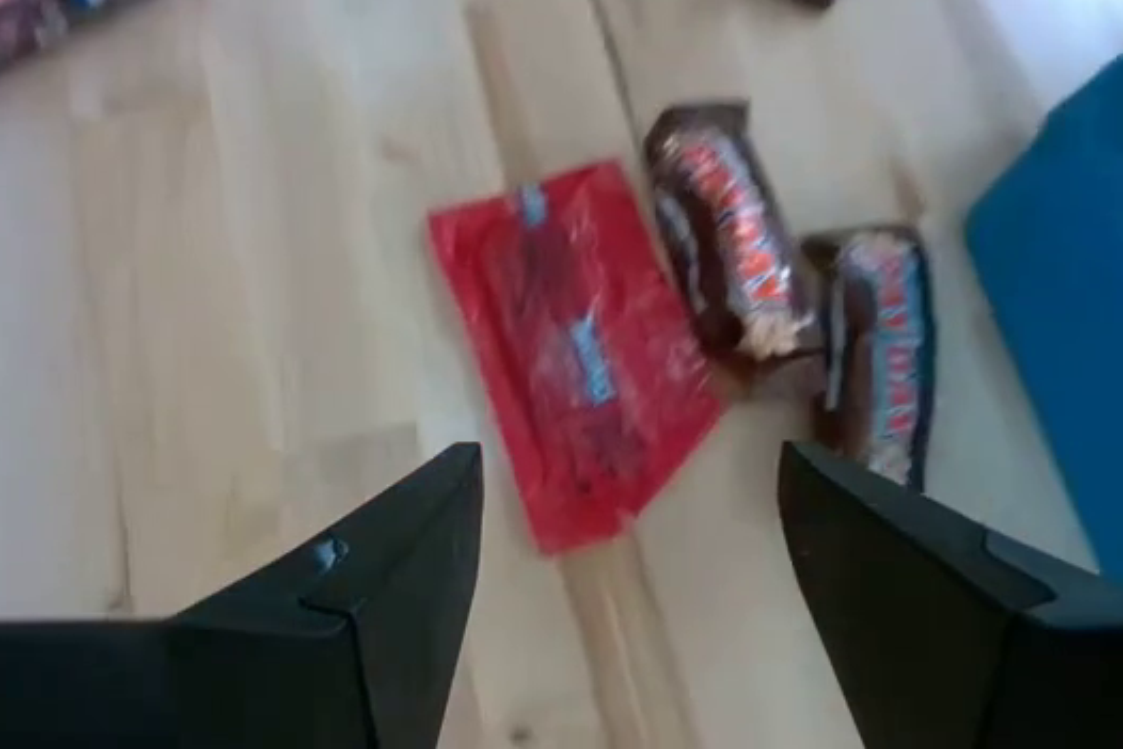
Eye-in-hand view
> the red packet at (609, 408), width
Approximately 6.2 centimetres
> How long is the red packet at (609, 408) in reality?
Approximately 10.3 centimetres
